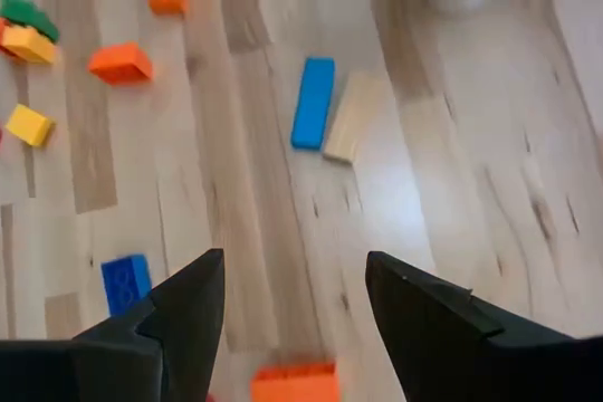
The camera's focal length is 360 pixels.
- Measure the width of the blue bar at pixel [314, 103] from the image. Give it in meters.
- 0.028 meters.
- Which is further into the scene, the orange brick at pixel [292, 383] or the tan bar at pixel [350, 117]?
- The tan bar.
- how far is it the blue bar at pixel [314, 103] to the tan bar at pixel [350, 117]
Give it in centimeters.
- 3.3 centimeters.
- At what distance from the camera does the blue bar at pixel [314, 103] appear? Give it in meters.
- 0.303 meters.
